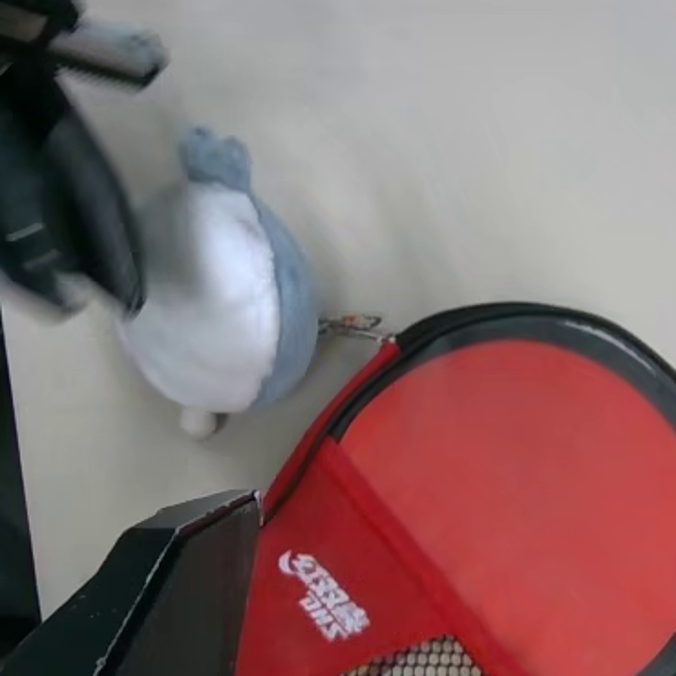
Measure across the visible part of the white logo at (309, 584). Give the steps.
Real size ≈ 3.7 cm
Edges: (282, 555), (355, 635)
Size in pixels = √((355 - 282)² + (635 - 555)²) = 108 px
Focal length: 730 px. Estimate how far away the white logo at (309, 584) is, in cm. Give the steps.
Depth = focal length · real size / size in pixels = 730 · 3.7 / 108 = 25.0 cm
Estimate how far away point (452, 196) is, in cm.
36.9
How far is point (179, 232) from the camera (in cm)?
23.5
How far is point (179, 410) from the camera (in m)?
0.281
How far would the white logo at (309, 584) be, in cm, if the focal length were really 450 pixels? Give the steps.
Depth = focal length · real size / size in pixels = 450 · 3.7 / 108 = 15.4 cm
